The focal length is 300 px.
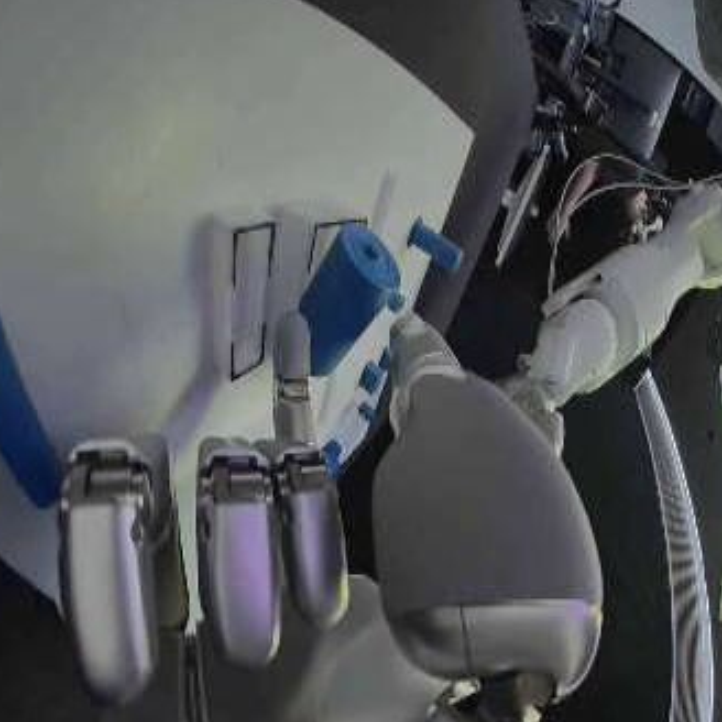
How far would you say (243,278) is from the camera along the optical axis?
0.105 meters

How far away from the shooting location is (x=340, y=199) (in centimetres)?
15.0

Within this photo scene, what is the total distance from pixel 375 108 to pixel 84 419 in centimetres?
17.1

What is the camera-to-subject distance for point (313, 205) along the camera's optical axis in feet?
0.447

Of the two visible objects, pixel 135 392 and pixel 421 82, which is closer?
pixel 135 392

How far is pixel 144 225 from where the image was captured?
0.242 feet

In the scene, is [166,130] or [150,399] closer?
[166,130]

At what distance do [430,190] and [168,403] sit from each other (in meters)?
0.236

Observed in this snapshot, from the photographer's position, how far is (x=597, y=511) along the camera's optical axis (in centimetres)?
108.2

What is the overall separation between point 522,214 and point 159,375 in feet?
5.945

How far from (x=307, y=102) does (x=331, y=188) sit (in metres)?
0.040

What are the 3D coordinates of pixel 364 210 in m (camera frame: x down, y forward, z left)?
(-0.073, 0.173, -0.002)

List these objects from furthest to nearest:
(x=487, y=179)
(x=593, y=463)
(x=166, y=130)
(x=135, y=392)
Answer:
(x=593, y=463) > (x=487, y=179) > (x=135, y=392) > (x=166, y=130)

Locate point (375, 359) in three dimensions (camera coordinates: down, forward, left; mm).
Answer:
(-1, 311, -15)

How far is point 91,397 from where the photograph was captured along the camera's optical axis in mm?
76

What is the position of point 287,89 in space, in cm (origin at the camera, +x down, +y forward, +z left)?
(-8.3, 9.4, 2.6)

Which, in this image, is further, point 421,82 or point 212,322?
point 421,82

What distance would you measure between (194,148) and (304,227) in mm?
50

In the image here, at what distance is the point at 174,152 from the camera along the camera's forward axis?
0.072 meters

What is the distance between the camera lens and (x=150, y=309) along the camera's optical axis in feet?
0.286

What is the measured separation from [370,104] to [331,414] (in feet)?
0.716

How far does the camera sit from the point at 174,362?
0.106m

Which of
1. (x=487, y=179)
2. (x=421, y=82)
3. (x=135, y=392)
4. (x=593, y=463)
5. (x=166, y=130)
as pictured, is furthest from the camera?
(x=593, y=463)
